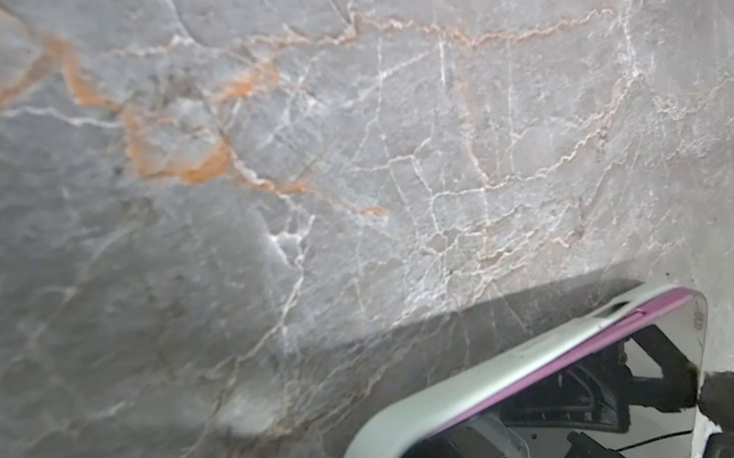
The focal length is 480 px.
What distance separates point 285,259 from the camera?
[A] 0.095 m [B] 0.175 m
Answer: A
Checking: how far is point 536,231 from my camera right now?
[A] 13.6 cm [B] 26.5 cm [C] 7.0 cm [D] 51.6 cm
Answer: A
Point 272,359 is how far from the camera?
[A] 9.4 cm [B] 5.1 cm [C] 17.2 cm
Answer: A
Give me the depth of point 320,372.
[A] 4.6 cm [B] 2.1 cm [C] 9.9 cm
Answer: C
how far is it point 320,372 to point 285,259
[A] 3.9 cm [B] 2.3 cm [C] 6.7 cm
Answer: B
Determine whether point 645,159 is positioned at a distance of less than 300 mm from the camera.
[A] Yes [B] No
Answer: A
